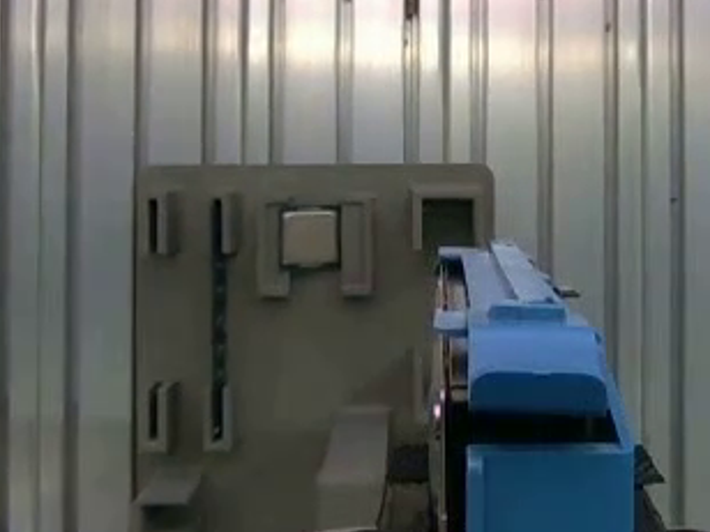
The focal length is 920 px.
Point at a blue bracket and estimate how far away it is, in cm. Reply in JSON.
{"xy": [547, 482], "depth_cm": 11.4}
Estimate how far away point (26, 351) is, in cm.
53.4
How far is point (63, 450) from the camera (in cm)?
53.4
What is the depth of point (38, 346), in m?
0.536
